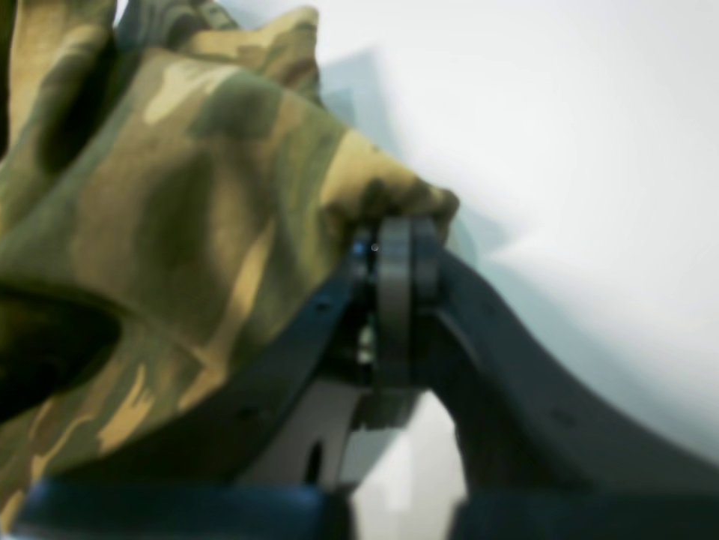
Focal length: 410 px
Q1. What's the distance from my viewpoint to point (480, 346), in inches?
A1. About 2.7 inches.

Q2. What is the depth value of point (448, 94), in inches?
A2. About 5.5 inches.

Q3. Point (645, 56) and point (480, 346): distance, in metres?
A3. About 0.105 metres.

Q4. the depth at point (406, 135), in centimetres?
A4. About 14.7 centimetres.

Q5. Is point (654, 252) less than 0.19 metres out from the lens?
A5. Yes.

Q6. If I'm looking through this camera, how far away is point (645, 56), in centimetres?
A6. About 11.0 centimetres.

